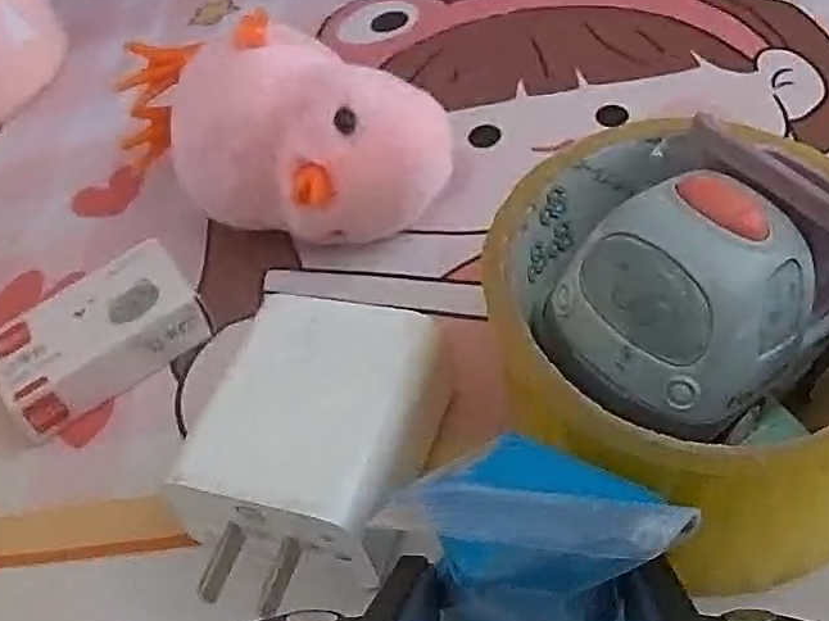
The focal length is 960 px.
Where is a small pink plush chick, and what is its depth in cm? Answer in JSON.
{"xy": [307, 148], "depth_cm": 21.4}
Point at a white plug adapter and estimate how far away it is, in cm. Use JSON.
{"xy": [313, 443], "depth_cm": 17.0}
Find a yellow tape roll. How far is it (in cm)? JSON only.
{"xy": [717, 359], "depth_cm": 14.6}
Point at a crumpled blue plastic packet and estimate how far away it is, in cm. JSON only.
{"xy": [538, 552], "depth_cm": 12.8}
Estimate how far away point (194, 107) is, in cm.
22.2
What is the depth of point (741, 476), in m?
0.14
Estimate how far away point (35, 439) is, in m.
0.21
